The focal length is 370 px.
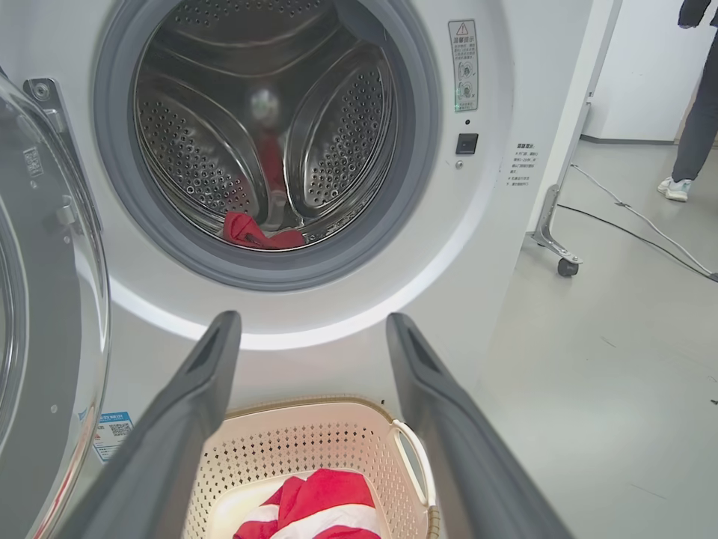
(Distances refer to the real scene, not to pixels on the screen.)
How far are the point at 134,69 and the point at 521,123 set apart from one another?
34.7 cm

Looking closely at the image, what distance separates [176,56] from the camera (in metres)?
0.540

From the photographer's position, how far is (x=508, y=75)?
0.341m

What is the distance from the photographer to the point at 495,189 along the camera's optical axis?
393 millimetres

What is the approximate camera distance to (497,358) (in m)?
0.774

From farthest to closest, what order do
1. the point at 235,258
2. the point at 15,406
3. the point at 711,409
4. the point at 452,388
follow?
1. the point at 711,409
2. the point at 235,258
3. the point at 15,406
4. the point at 452,388

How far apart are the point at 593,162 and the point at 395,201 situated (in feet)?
7.708

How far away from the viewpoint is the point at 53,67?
0.254 meters

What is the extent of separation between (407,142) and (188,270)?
0.262m

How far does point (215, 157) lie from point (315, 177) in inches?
7.34

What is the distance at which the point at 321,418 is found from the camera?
18.54 inches

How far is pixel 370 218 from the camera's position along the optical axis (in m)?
0.413

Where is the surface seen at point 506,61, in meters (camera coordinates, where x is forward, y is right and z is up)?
(0.334, 0.131, 0.186)

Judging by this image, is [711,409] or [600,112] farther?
[600,112]

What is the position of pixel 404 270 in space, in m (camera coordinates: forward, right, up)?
(0.437, 0.053, -0.002)

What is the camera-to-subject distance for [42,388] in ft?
0.741

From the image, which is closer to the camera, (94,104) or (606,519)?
(94,104)

